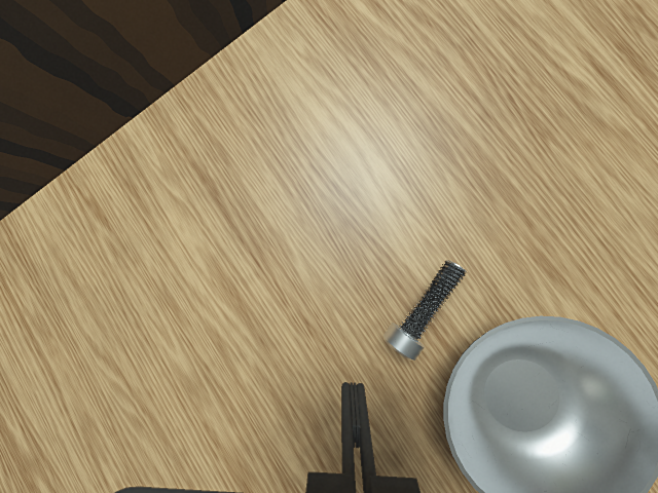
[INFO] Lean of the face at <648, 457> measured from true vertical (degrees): 20
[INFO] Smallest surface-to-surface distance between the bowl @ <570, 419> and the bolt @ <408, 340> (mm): 24
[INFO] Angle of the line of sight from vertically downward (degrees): 7
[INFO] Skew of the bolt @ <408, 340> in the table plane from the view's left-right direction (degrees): 55
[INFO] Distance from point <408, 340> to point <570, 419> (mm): 144
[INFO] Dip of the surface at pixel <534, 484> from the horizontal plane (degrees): 52
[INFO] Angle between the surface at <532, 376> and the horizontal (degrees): 0
